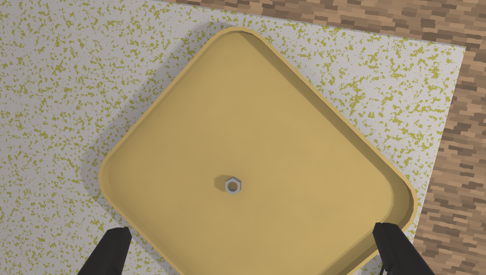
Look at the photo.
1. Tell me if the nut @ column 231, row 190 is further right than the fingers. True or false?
false
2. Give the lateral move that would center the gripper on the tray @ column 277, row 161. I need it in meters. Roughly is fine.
About 0.03 m right, I think.
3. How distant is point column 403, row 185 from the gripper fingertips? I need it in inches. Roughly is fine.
I'd put it at 11 in.
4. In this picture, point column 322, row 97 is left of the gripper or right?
Hmm, right.
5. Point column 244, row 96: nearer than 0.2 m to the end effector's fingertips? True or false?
false
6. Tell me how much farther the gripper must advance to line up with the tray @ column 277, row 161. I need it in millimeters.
The tray @ column 277, row 161 is 186 mm ahead.
